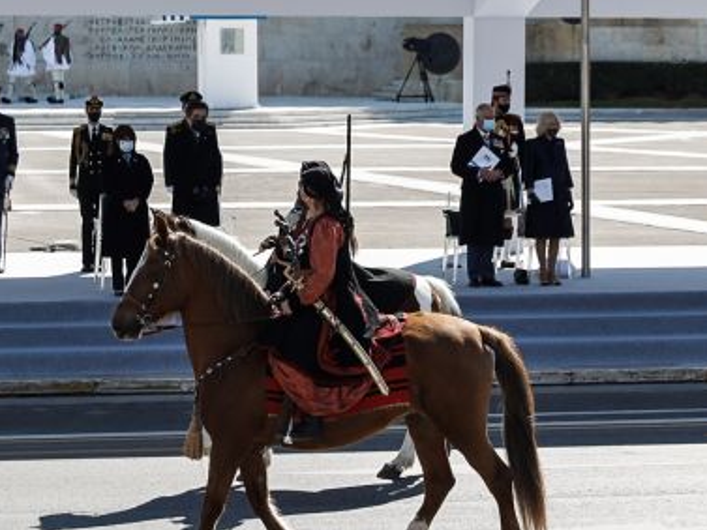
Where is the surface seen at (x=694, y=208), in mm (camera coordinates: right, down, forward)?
(4799, -791, 31829)

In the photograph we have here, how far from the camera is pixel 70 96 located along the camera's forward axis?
56244mm

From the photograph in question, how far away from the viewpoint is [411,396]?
11.9 metres

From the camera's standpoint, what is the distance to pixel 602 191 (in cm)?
3458

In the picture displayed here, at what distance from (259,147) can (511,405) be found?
105 feet

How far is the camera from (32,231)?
28.5 metres

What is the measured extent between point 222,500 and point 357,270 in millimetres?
1731

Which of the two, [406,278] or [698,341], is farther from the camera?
[698,341]

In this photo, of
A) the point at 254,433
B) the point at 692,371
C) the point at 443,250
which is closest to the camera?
the point at 254,433

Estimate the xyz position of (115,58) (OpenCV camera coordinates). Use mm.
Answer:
(-5953, -5156, 56331)

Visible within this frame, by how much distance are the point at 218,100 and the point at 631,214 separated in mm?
22279

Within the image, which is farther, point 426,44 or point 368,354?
point 426,44

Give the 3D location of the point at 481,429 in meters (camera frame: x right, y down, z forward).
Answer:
(0.68, 0.87, 11.96)

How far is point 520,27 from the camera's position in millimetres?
24688

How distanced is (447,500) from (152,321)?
129 inches

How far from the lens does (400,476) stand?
49.8 ft

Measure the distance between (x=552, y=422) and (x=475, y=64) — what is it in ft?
25.8

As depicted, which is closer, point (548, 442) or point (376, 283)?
point (376, 283)

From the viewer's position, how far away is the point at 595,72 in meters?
57.5

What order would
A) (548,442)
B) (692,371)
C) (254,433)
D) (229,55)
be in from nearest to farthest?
(254,433)
(548,442)
(692,371)
(229,55)

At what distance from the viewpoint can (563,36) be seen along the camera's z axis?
191 ft

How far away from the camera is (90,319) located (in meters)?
20.5

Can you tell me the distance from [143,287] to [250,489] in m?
1.20
